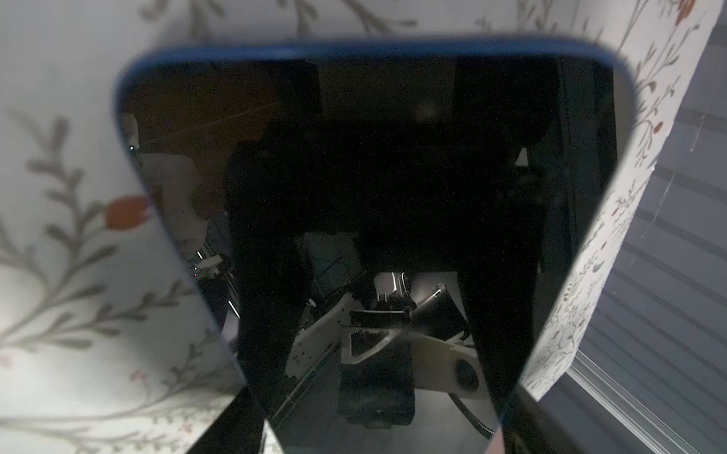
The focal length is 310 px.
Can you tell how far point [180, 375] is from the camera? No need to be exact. About 3 in.
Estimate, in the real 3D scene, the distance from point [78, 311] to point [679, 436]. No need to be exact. About 30 in.
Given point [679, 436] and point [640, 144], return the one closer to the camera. Point [640, 144].
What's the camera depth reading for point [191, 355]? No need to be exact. About 3 in.
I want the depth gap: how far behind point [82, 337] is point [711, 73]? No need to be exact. About 5 in.
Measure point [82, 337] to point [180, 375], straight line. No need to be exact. About 1 in.
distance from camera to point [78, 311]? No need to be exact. About 2 in.
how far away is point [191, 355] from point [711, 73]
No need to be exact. About 13 in.
